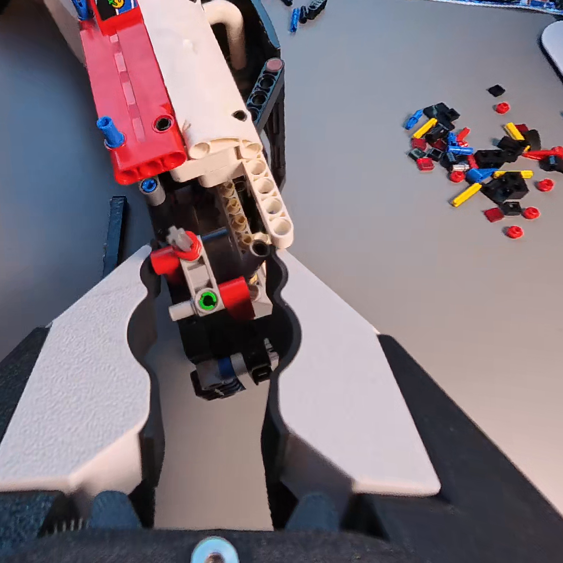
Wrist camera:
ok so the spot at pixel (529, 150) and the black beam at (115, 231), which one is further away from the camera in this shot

the spot at pixel (529, 150)

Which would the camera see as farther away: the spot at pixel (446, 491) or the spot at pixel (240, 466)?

the spot at pixel (240, 466)

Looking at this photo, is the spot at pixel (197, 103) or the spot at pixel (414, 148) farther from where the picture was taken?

the spot at pixel (414, 148)

